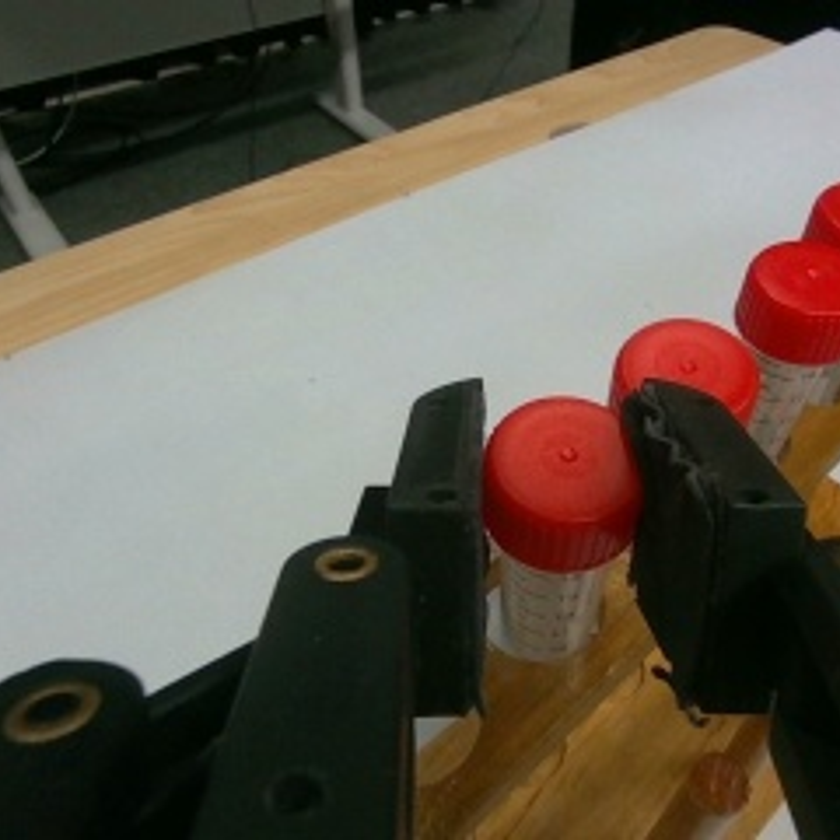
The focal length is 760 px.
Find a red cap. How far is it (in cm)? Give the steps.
Pixel: (558, 467)
Edge pixels: (561, 397), (561, 572)
Apparent size = 572 - 397 = 175 px
Actual size ~ 2.0 cm
Distance = focal length * actual size / apparent size = 760 * 2.0 / 175 = 8.7 cm
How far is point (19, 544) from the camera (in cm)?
24.3
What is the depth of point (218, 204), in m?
0.426
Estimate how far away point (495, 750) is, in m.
0.116
